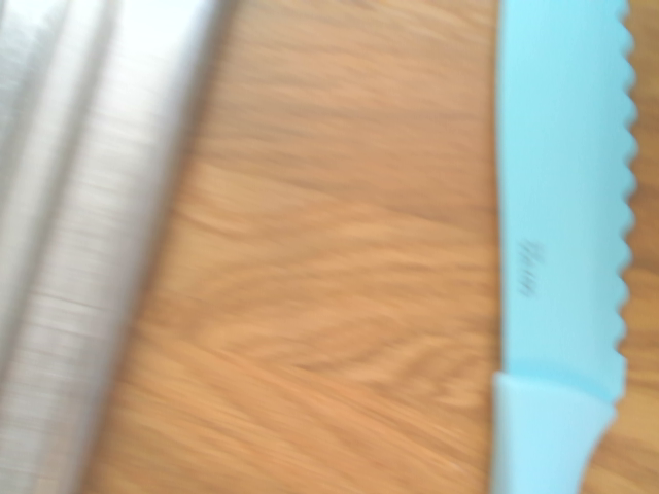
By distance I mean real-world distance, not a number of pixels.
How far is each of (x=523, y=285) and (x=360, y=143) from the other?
62mm

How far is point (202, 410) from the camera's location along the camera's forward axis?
0.599ft

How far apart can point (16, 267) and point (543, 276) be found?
147 mm

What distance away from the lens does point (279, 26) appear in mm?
181

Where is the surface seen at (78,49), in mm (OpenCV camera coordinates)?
(-69, -53, 173)

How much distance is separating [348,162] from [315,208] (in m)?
0.017

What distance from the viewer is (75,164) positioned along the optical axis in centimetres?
17.3

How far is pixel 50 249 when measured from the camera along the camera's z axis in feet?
0.569

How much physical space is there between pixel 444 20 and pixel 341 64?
0.105 feet

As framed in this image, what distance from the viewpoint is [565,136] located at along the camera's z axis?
0.585 feet

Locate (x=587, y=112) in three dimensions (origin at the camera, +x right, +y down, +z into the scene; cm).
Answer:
(7.3, -3.6, 17.8)

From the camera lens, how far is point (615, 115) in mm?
179

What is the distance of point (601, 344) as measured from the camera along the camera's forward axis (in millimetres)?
180

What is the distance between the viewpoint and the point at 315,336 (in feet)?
0.598

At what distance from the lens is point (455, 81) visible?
181 mm

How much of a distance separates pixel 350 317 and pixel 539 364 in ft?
0.181

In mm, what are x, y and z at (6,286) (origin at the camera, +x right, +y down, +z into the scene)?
(-89, 13, 174)

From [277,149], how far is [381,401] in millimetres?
80
